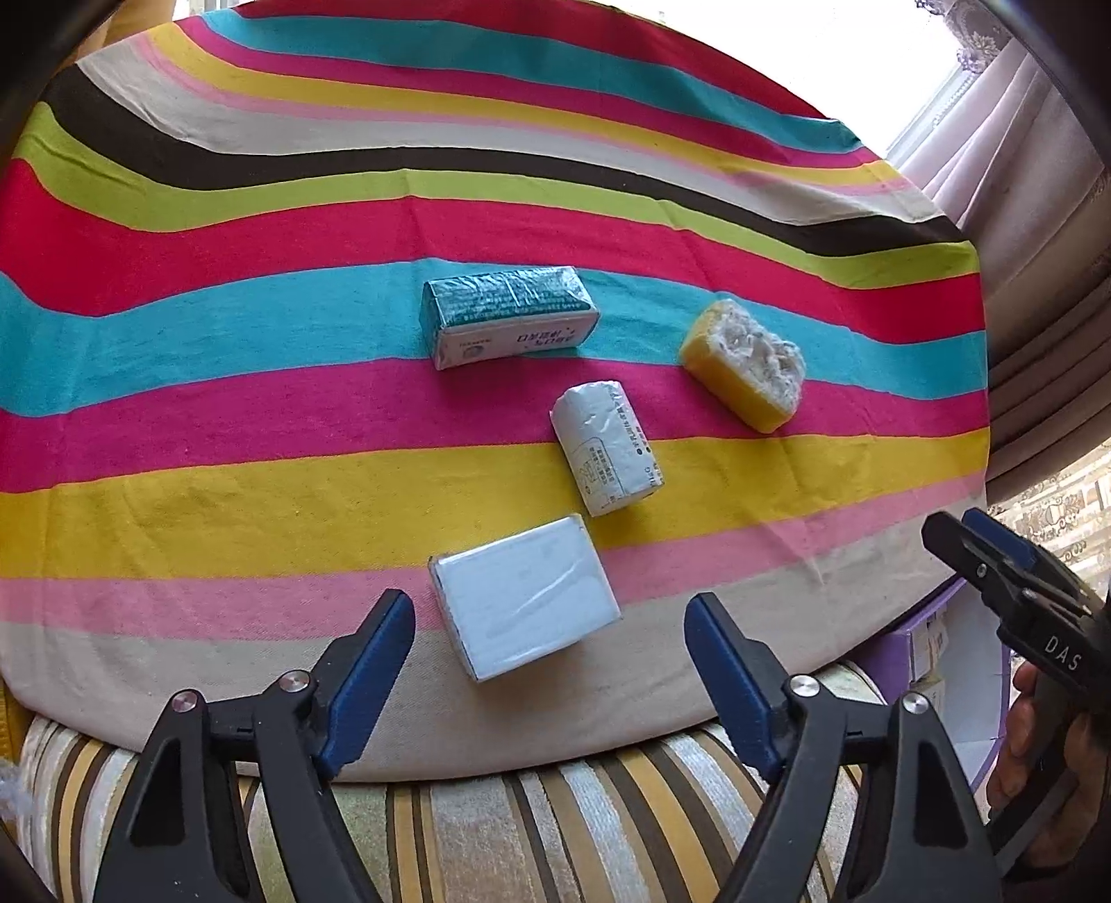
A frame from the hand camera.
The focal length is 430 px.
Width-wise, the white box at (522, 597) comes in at 0.044 m.
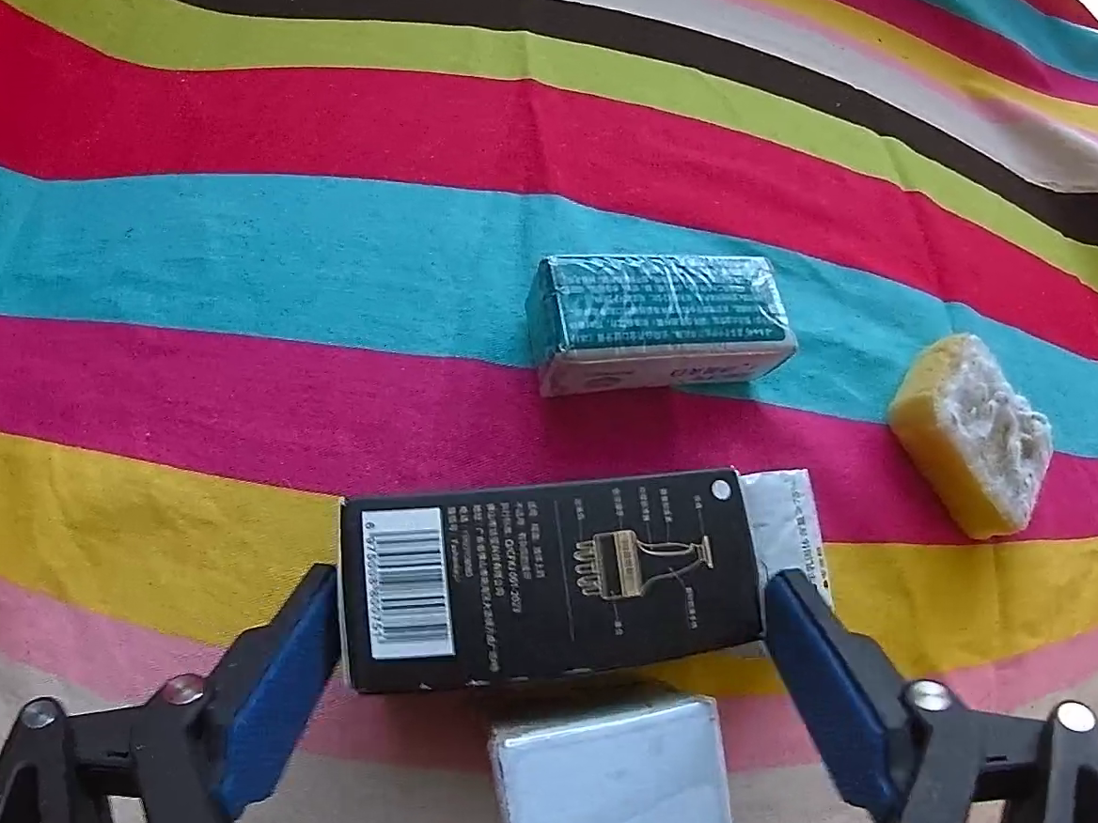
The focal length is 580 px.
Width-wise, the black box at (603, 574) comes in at 0.037 m.
